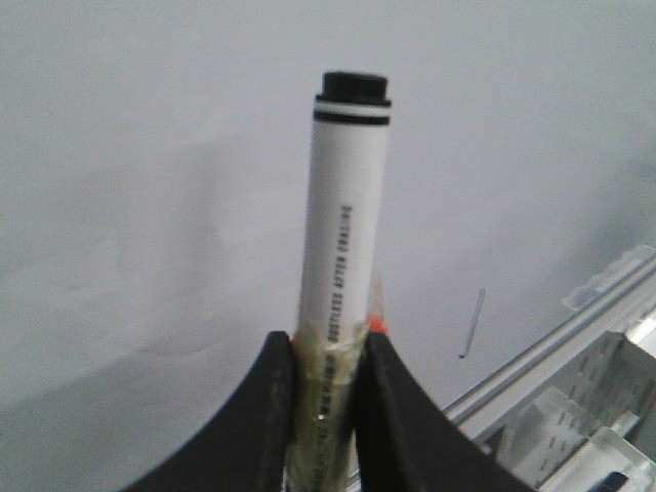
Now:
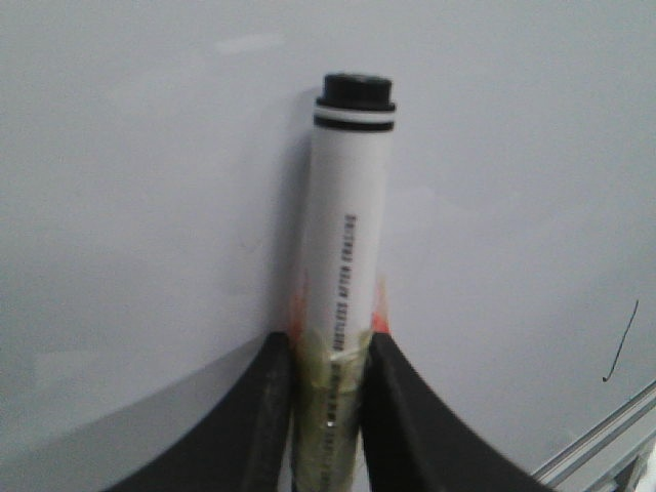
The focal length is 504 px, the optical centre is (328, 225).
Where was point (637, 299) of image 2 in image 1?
[482, 290]
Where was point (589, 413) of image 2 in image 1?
[450, 387]
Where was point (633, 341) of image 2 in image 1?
[484, 325]
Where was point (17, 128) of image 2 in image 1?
out of view
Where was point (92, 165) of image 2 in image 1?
out of view
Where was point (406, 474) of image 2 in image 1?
on the gripper
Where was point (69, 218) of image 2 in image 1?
out of view
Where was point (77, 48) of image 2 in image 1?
out of view
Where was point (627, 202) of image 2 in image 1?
[460, 211]
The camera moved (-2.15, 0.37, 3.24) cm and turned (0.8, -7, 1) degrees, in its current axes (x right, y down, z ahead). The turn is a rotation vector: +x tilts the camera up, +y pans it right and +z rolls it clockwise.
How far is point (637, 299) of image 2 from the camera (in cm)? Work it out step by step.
Match in image 1: (482, 290)
Lens distortion: small
Corrected for the turn = (482, 290) rotated by (-0.8, 7, -1) degrees = (554, 297)
Disparity in x = 554 − 637 = -83 px
Pixels from centre = 554 − 328 = 226 px
Depth = (focal length × move right − pixels from centre × move ahead) / disparity = (504 × (-2.15) − 226 × 3.24) / (-83) = (-1083.6 − 732.24) / (-83) = -1815.84 / (-83) = 21.9 cm
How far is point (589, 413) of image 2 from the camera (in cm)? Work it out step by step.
Match in image 1: (450, 387)
Lens distortion: small
Corrected for the turn = (450, 387) rotated by (-0.8, 7, -1) degrees = (521, 398)
Disparity in x = 521 − 589 = -68 px
Pixels from centre = 521 − 328 = 193 px
Depth = (focal length × move right − pixels from centre × move ahead) / disparity = (504 × (-2.15) − 193 × 3.24) / (-68) = (-1083.6 − 625.32) / (-68) = -1708.92 / (-68) = 25.1 cm
